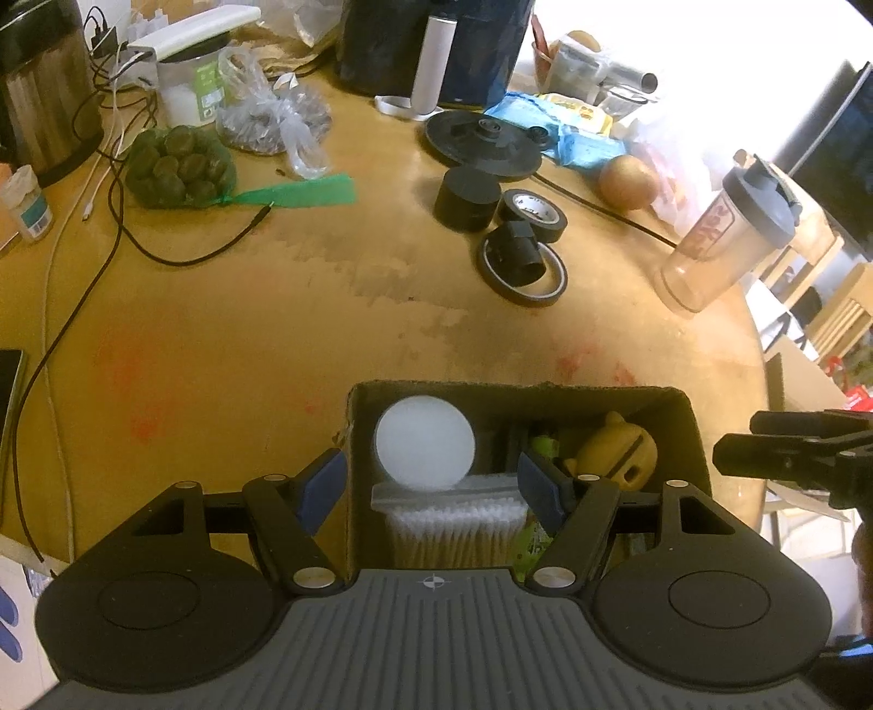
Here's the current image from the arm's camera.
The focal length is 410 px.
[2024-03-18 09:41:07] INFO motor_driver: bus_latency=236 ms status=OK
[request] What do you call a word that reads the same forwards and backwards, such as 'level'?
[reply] It is called a palindrome.
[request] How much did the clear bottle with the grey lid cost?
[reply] Can't tell from a photo.
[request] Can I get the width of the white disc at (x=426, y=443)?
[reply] 4.9 cm
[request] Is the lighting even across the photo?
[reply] No, the upper right is very bright and washed out, while the inside of the box near the gripper is much darker.
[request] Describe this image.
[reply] A black gripper with blue pads reaches over a cardboard box of small items on a cluttered wooden table that also holds rolls of tape, cables, bags and a clear bottle with a grey lid.
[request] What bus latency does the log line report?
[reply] The log line reports a bus latency of 236 ms.
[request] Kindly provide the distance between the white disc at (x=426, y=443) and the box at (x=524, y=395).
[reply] 6.3 cm
